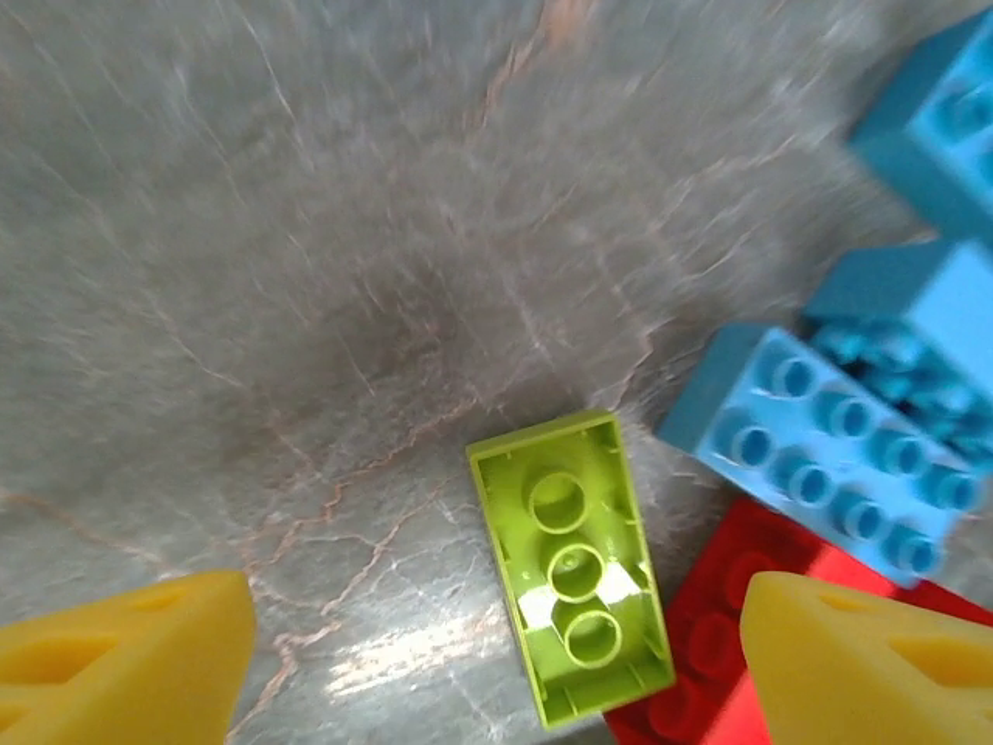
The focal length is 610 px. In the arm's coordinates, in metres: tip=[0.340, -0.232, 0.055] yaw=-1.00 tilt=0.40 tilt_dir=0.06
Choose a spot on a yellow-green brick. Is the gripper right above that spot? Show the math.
Yellow-green brick: at (571, 567)
Spot straight below the gripper: (458, 508)
Error right in the picture ≈ 0.024 m
Error up in the picture ≈ -0.013 m
Picture right, in the arm's axes = (cos(yaw), sin(yaw)) = (cos(-1.00), sin(-1.00)) = (0.540, -0.841)
Picture up, in the arm's axes = (-sin(yaw), cos(yaw)) = (0.841, 0.540)
Move = error right × picture right + error up × picture up = 0.024 × (0.540, -0.841) + (-0.013) × (0.841, 0.540) = (0.002, -0.027) m
New position = tip + move = (0.340, -0.232) + (0.002, -0.027) = (0.342, -0.259) m
Distance to move = √(0.002² + (-0.027)²) = 0.027 m
Lined up (within 0.02 m)? 0.027 ≥ 0.02, so no
